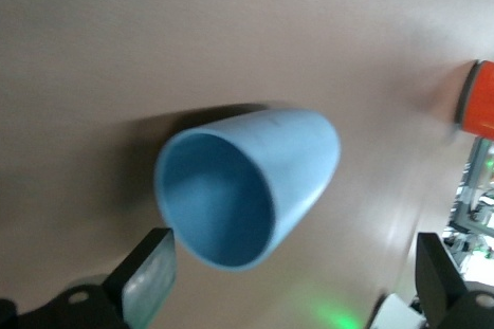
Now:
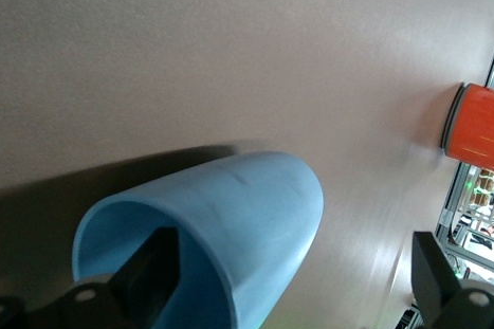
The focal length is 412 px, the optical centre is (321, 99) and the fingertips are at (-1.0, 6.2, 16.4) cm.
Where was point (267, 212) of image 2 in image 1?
[296, 145]
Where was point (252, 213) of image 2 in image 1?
[285, 147]
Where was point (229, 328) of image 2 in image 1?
[268, 222]
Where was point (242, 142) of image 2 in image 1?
[274, 102]
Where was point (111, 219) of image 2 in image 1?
[189, 146]
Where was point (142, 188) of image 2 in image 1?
[206, 126]
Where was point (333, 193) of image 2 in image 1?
[351, 154]
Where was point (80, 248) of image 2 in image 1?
[164, 170]
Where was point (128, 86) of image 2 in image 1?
[187, 53]
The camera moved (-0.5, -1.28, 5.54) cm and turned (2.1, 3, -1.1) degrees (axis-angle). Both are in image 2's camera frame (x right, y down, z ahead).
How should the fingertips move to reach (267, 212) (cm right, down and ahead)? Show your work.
In image 1: (296, 145)
Lens distortion: small
Without the rotation = (296, 145) rotated by (-2.1, -3, 1.1) degrees = (273, 160)
Disparity in y = 160 - 212 = -52 px
Pixels from centre = 160 - 99 = 61 px
Depth = (focal length * move down - pixels from centre * move ahead) / disparity = (412 * (-1.28) - 61 * 5.54) / (-52) = (-527.36 - 337.94) / (-52) = -865.3 / (-52) = 16.6 cm
Right of the camera = (x - centre x) * depth / focal length = (267 - 321) * 16.6 / 412 = -2.2 cm
Down from the camera = (y - centre y) * depth / focal length = (212 - 99) * 16.6 / 412 = 4.6 cm
From the fingertips = (right, down, depth) - fingertips = (-2.2, 4.6, 16.6) - (-1.0, 6.2, 16.4) = (-1.2, -1.6, 0.2) cm
Would closing now pinch that exact spot? maybe
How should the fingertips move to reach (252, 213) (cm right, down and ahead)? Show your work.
In image 1: (285, 147)
Lens distortion: small
Without the rotation = (285, 147) rotated by (-2.1, -3, 1.1) degrees = (262, 162)
Disparity in y = 162 - 213 = -51 px
Pixels from centre = 162 - 99 = 63 px
Depth = (focal length * move down - pixels from centre * move ahead) / disparity = (412 * (-1.28) - 63 * 5.54) / (-51) = (-527.36 - 349.02) / (-51) = -876.38 / (-51) = 17.2 cm
Right of the camera = (x - centre x) * depth / focal length = (252 - 321) * 17.2 / 412 = -2.9 cm
Down from the camera = (y - centre y) * depth / focal length = (213 - 99) * 17.2 / 412 = 4.8 cm
From the fingertips = (right, down, depth) - fingertips = (-2.9, 4.8, 17.2) - (-1.0, 6.2, 16.4) = (-1.9, -1.4, 0.8) cm
Would closing now pinch that exact spot? maybe
